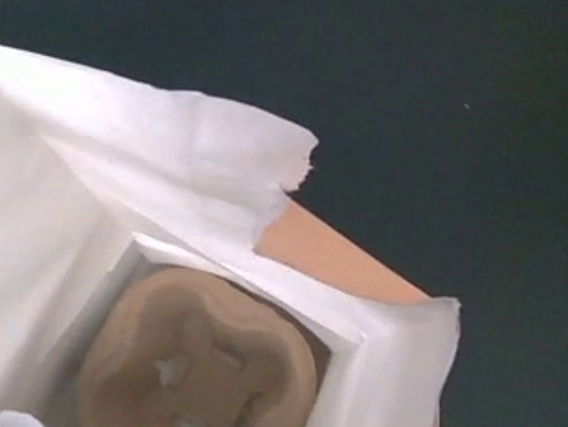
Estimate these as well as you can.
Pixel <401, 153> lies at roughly 16.6 inches from the camera.
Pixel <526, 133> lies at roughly 16.9 inches from the camera.
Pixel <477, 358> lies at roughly 15.6 inches from the camera.
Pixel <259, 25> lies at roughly 17.2 inches from the camera.
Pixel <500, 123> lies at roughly 17.0 inches from the camera.
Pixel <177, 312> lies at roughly 14.9 inches from the camera.
